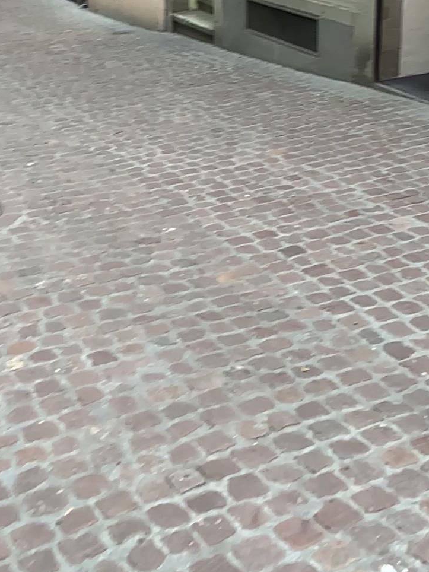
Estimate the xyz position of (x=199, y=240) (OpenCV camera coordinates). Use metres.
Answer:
(-0.06, -0.19, 4.02)

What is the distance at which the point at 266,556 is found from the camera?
2243 mm

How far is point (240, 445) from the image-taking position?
8.65ft

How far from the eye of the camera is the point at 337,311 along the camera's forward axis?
11.0 ft

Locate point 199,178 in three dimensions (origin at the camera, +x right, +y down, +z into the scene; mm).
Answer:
(-72, -540, 4742)

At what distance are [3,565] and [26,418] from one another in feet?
1.98

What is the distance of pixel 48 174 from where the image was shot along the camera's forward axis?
490cm

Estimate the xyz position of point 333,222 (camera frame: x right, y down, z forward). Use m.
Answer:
(0.51, -0.27, 4.12)

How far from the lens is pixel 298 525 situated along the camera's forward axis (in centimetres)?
234

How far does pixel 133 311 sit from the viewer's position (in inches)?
134

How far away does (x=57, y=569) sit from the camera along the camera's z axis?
2212 mm

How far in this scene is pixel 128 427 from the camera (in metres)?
2.72

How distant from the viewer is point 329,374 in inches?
117
